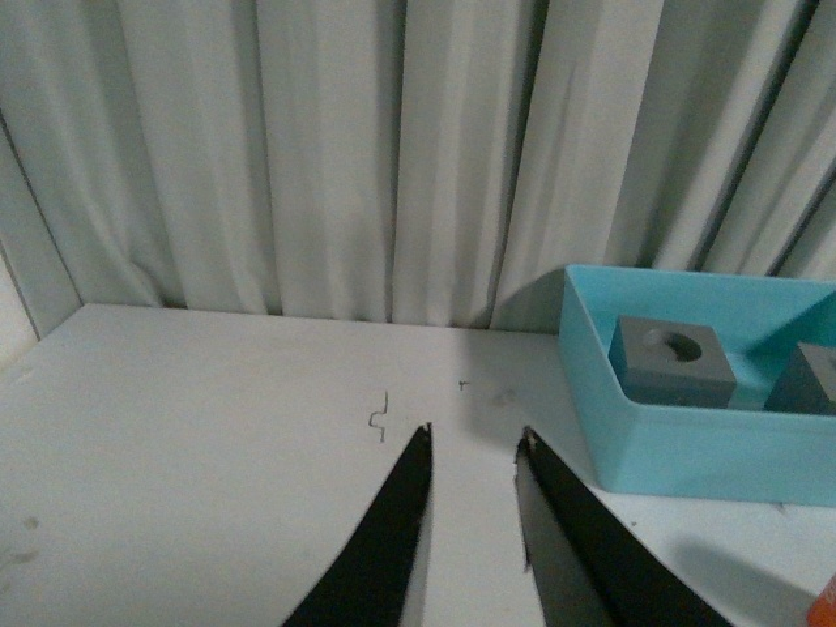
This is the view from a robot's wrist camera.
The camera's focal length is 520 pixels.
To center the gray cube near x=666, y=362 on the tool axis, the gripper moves 21.1 cm right and 19.1 cm down.
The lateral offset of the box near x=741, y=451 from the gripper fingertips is 23.9 cm right.
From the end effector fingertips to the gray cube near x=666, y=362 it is 41.4 cm.
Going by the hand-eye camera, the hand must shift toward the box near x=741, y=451 down.
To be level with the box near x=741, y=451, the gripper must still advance 21.5 cm.
